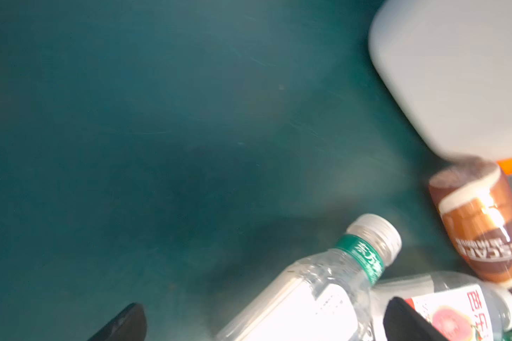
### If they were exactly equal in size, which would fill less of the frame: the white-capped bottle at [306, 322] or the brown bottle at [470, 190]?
the brown bottle

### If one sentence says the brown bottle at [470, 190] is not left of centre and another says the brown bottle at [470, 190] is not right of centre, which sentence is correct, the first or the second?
the first

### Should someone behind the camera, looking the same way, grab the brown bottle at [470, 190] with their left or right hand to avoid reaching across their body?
right

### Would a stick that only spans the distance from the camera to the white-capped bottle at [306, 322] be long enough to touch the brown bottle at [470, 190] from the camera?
no

